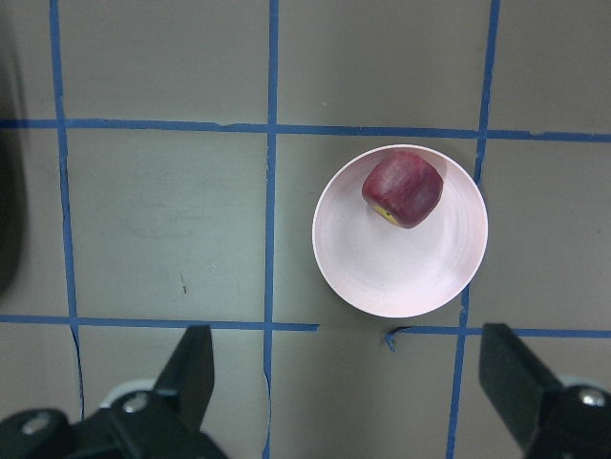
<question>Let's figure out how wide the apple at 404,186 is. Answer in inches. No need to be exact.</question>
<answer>Width-wise, the apple at 404,186 comes in at 3in.</answer>
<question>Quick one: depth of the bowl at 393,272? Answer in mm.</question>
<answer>The estimated depth of the bowl at 393,272 from the camera is 525mm.</answer>
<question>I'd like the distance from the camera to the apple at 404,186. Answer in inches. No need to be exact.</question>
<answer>The depth of the apple at 404,186 is 17in.</answer>
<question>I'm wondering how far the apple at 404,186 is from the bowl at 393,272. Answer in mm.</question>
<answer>The straight-line distance between the bowl at 393,272 and the apple at 404,186 is 126mm.</answer>
